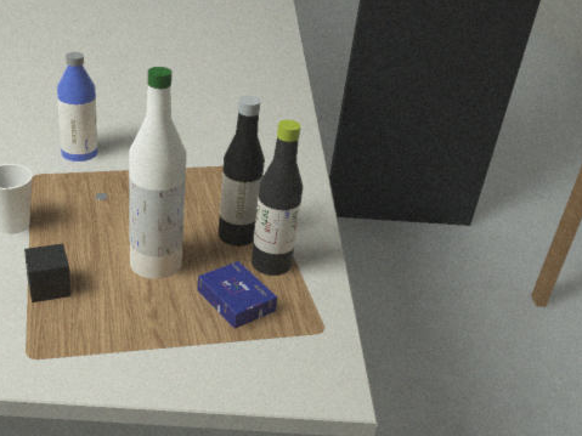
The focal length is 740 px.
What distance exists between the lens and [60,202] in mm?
1163

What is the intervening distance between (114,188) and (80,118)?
13.7 centimetres

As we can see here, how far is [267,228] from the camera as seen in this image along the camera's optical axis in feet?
3.383

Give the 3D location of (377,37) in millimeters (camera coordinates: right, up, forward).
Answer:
(266, 563, 2319)

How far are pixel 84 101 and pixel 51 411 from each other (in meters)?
0.569

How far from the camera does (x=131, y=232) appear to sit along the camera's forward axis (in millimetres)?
1011

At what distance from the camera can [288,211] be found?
3.331 ft

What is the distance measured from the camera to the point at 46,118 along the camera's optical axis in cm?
139.1

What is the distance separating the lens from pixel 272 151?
4.538ft

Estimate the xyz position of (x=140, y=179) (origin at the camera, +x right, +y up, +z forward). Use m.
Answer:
(-0.197, 0.051, 0.947)

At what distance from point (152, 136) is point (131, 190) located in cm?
8.9

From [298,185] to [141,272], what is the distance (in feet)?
0.836

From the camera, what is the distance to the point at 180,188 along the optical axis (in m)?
0.974

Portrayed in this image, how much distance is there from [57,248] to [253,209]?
291mm

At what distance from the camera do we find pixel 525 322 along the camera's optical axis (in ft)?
7.687

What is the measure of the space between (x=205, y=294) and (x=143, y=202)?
0.155 m

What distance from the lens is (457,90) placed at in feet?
8.011

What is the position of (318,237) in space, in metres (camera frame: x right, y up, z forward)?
(0.043, -0.030, 1.170)
